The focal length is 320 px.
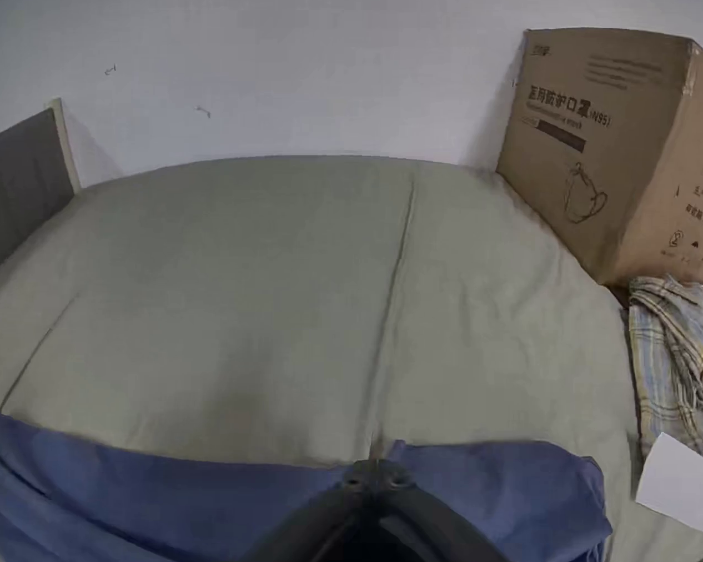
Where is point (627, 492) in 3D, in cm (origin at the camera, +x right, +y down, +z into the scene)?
(27.6, 20.1, 17.9)

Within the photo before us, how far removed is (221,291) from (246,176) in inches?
18.09

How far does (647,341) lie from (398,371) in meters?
0.39

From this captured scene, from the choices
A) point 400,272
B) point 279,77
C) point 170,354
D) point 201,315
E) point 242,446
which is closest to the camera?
point 242,446

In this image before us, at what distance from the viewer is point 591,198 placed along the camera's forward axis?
49.6cm

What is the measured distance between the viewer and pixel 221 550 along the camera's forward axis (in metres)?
0.16

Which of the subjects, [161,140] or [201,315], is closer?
[201,315]

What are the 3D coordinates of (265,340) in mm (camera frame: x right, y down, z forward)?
(-96, 63, 335)

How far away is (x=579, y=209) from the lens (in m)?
0.53

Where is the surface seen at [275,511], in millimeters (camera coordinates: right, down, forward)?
(-62, 168, 188)

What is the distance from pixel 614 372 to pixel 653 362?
8.2cm

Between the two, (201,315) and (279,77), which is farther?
(279,77)

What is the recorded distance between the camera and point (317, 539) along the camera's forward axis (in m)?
0.06

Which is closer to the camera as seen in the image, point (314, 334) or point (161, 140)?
point (314, 334)

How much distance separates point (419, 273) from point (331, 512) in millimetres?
393

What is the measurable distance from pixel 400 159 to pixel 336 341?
73.7 centimetres

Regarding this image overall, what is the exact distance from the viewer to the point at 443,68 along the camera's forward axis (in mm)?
756

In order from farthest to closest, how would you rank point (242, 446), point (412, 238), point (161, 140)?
point (161, 140)
point (412, 238)
point (242, 446)

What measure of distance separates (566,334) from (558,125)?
0.55m

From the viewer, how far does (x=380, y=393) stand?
28.6 centimetres

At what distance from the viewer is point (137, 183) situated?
81.0cm

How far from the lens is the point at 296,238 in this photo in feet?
1.66

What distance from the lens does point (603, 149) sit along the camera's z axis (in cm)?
44.8
